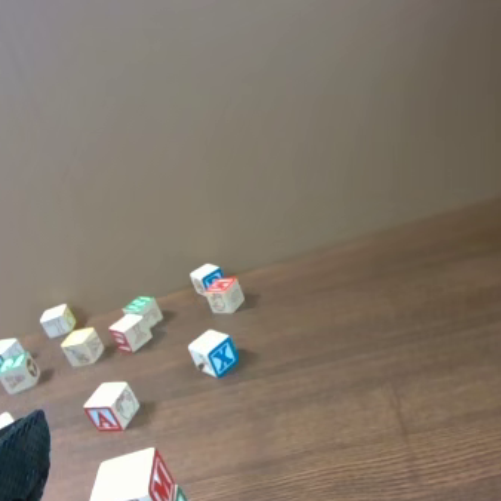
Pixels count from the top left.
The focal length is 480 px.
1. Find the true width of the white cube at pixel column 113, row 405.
0.043 meters
